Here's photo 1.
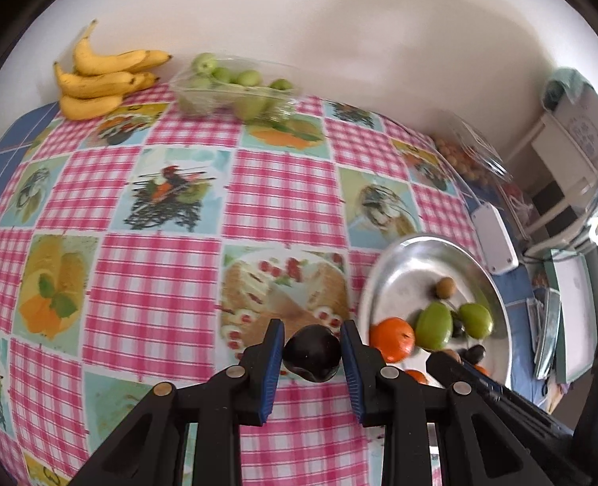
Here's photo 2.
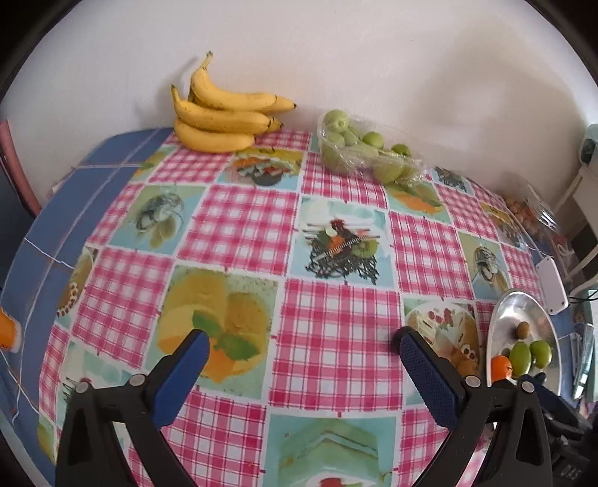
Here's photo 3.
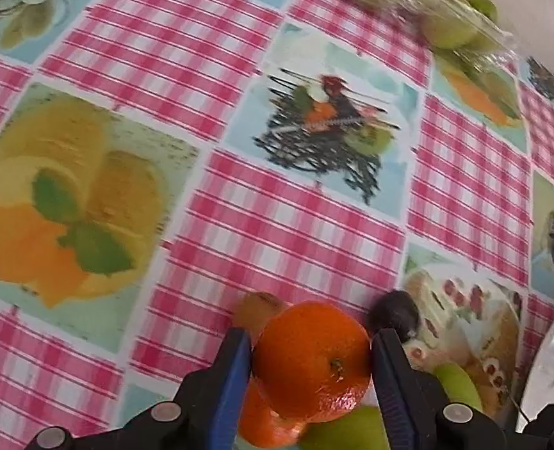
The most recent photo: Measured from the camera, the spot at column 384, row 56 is 0.279 metres away.
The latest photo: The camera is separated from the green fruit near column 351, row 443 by 0.153 metres.
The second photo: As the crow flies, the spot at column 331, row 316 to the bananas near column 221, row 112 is 0.347 metres.
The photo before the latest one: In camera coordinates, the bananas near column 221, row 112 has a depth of 0.299 metres.
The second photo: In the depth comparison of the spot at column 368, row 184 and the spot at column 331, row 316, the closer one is the spot at column 331, row 316.
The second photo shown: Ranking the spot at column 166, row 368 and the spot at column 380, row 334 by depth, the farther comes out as the spot at column 380, row 334.
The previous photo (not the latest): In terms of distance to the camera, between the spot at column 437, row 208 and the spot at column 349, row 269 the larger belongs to the spot at column 437, row 208.
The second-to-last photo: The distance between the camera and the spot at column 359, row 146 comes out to 0.287 metres.
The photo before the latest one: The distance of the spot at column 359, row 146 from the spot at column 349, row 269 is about 0.179 metres.
